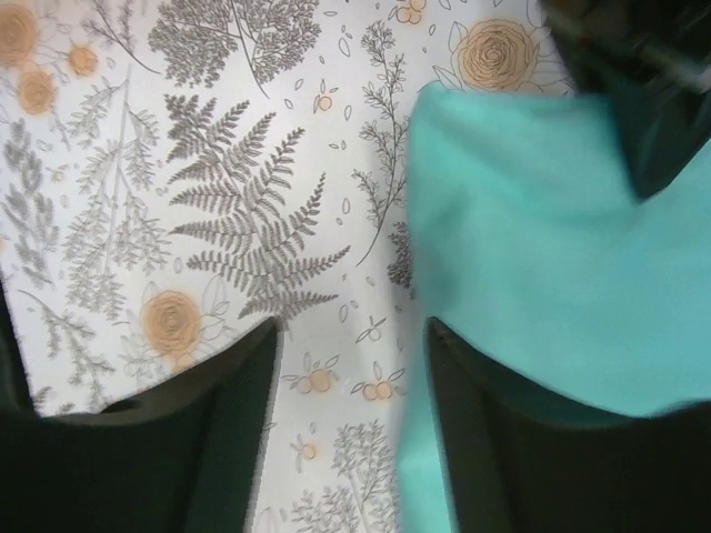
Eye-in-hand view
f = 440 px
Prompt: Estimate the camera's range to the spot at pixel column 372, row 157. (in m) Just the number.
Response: 0.239

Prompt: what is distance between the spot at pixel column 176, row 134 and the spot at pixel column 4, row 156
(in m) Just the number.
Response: 0.125

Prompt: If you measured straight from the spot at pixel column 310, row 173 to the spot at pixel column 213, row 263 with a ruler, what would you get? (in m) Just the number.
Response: 0.078

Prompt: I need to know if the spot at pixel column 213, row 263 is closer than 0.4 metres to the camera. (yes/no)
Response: yes

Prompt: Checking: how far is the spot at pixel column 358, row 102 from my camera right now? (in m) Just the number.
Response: 0.239

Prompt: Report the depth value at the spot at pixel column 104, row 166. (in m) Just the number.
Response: 0.270

